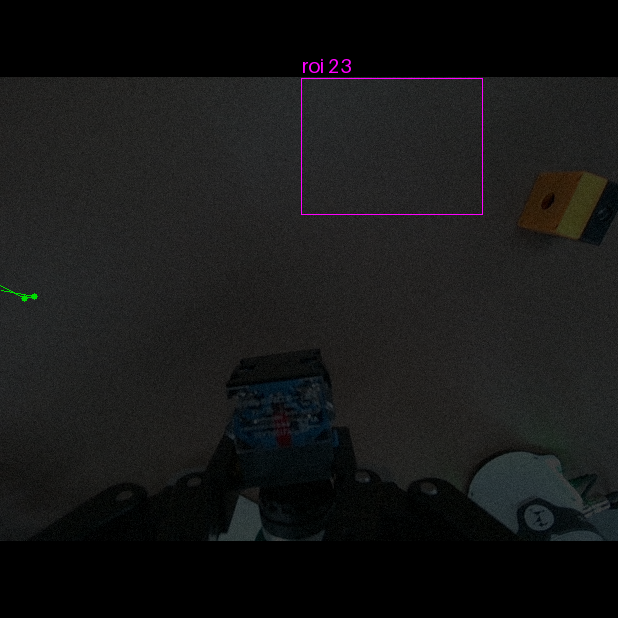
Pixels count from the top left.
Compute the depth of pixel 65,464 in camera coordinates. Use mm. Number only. 551
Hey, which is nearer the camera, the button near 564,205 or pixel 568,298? button near 564,205
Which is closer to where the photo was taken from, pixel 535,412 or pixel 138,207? pixel 138,207
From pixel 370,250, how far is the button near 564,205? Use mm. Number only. 233
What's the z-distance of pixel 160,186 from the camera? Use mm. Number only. 443
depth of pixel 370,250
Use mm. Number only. 497
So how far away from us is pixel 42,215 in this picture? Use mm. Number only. 438
